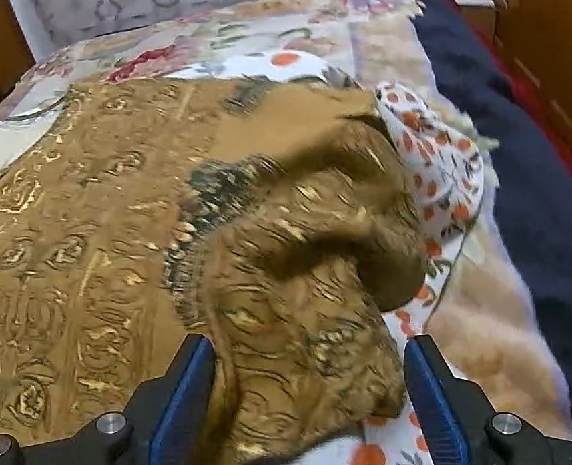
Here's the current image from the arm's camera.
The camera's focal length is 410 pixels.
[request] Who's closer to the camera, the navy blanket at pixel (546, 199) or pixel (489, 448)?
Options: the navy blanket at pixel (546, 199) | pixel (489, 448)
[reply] pixel (489, 448)
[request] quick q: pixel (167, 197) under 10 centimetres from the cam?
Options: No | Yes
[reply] No
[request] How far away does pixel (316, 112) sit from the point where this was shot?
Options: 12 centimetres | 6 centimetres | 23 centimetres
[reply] 23 centimetres
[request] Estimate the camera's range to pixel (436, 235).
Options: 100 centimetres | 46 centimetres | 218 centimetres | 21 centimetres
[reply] 46 centimetres
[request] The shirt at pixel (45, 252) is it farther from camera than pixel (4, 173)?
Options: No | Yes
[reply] No
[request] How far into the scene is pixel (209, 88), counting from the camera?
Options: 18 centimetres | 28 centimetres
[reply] 28 centimetres
